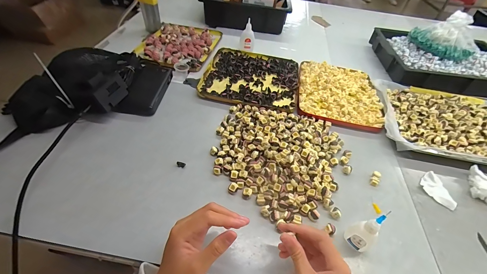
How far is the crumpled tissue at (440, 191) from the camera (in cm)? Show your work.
Edge pixels: (424, 174), (453, 210)
Real size ≈ 8.6 cm
Apparent size = √((453 - 424)² + (210 - 174)²) = 46 px
Focal length ≈ 230 px
Distance from the camera = focal length × real size / apparent size = 230 × 8.6 / 46 = 43.0 cm
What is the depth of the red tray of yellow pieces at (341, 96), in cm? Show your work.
Edge pixels: (299, 85), (383, 106)
Real size ≈ 22.5 cm
Apparent size = √((383 - 299)² + (106 - 85)²) = 87 px
Distance from the camera = focal length × real size / apparent size = 230 × 22.5 / 87 = 59.5 cm
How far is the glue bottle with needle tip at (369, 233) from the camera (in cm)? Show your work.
Edge pixels: (391, 210), (356, 250)
Real size ≈ 7.3 cm
Apparent size = √((391 - 356)² + (250 - 210)²) = 53 px
Distance from the camera = focal length × real size / apparent size = 230 × 7.3 / 53 = 31.7 cm
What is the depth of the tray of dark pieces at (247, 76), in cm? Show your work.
Edge pixels: (203, 73), (297, 90)
Real size ≈ 25.5 cm
Apparent size = √((297 - 203)² + (90 - 73)²) = 96 px
Distance from the camera = focal length × real size / apparent size = 230 × 25.5 / 96 = 61.1 cm
